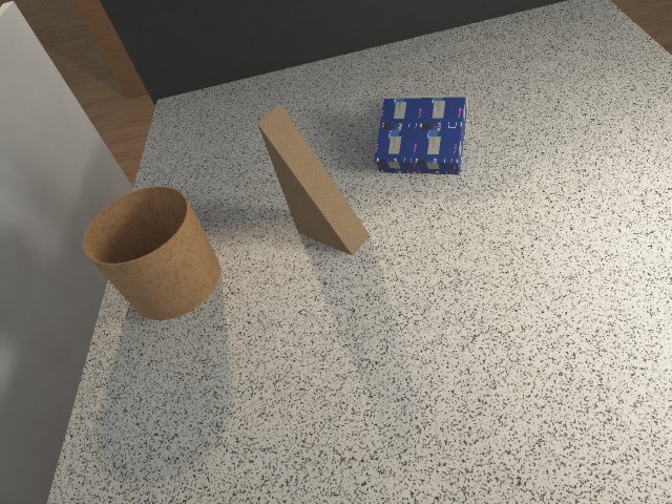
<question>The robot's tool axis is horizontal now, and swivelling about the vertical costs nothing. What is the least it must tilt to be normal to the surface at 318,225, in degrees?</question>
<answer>0</answer>
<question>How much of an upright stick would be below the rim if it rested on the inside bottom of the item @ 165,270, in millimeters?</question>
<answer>114</answer>
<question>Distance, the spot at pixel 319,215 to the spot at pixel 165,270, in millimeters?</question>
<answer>204</answer>
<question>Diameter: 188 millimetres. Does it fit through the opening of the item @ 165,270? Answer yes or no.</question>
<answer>No.</answer>
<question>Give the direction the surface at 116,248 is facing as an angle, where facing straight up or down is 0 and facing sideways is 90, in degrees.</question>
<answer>88</answer>
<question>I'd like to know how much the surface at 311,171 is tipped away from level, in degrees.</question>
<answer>62</answer>
